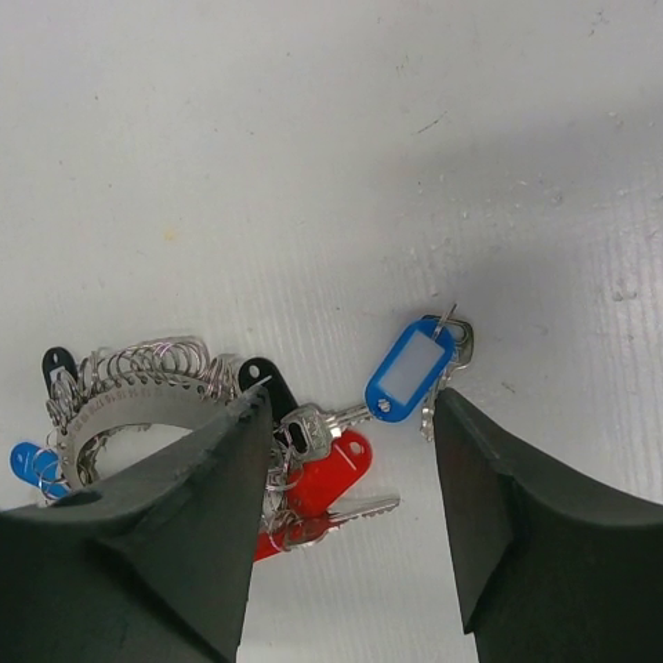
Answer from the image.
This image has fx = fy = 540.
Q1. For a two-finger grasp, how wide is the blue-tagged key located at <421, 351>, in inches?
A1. 0.9 in.

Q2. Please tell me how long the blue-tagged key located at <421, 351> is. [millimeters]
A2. 55 mm.

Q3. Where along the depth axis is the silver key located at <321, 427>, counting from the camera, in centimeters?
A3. 24.1 cm.

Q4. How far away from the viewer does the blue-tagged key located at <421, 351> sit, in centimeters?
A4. 21.9 cm.

